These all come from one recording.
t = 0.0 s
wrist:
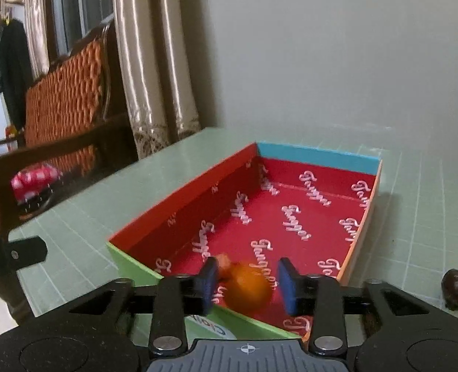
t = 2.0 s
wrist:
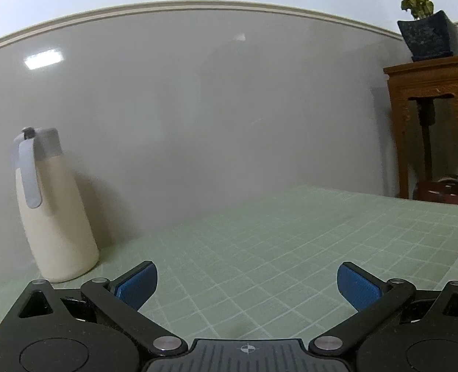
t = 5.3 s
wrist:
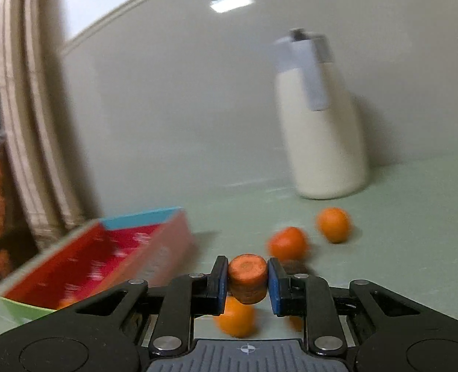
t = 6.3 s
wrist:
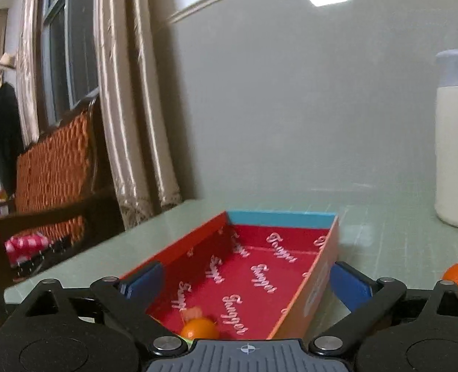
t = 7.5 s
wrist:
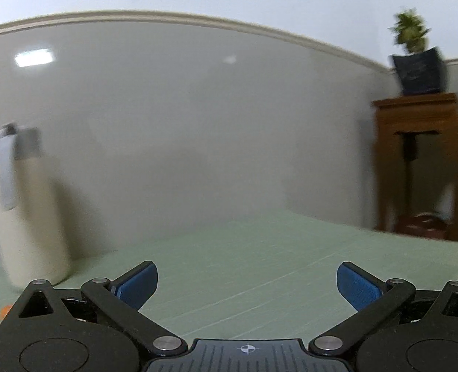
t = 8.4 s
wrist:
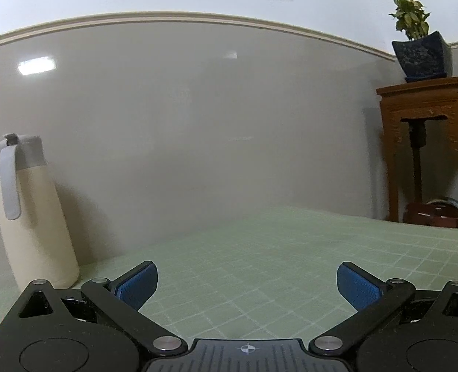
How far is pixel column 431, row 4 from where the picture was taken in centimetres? 78.6 centimeters.
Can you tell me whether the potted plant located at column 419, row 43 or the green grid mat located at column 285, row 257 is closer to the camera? The green grid mat.
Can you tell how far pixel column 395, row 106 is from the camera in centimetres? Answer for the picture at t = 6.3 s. 42.9 centimeters.
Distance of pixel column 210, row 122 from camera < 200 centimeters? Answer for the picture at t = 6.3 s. Yes.
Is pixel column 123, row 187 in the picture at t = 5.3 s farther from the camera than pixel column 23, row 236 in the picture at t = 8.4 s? Yes.
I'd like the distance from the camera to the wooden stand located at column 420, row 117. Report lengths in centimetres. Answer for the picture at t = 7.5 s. 67.3 centimeters.
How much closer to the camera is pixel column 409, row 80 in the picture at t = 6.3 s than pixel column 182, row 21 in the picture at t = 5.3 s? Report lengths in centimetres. 13.8 centimeters.
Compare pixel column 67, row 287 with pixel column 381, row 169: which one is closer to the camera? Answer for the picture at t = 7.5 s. Pixel column 67, row 287.
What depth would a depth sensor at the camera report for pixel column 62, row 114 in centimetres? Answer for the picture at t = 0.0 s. 98.8 centimeters.
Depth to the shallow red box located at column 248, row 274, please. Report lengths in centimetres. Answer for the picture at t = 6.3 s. 31.7 centimeters.
